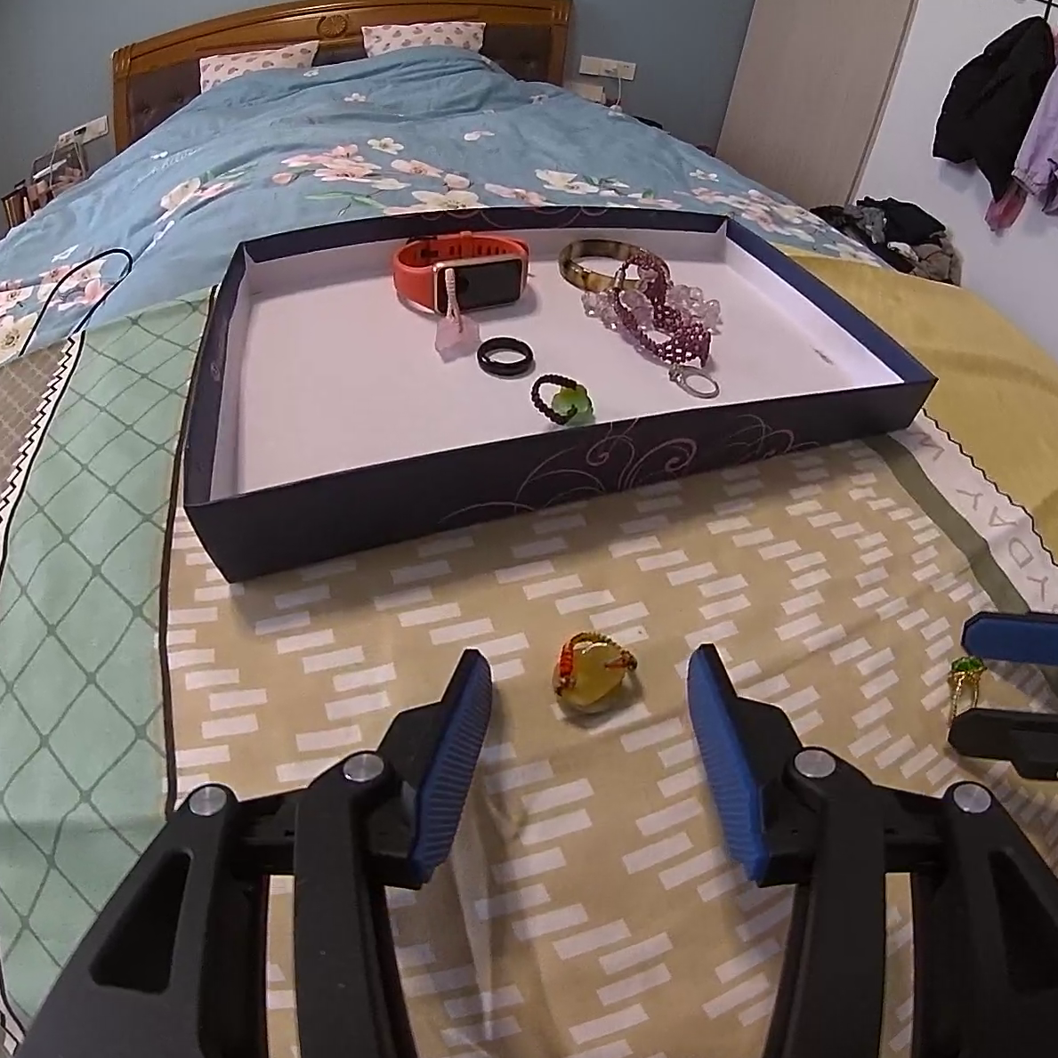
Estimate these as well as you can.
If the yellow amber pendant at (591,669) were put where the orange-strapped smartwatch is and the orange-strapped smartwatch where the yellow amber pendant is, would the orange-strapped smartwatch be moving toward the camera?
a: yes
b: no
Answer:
a
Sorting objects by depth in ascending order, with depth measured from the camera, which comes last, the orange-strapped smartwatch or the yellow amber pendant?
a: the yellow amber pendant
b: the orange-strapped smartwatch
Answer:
b
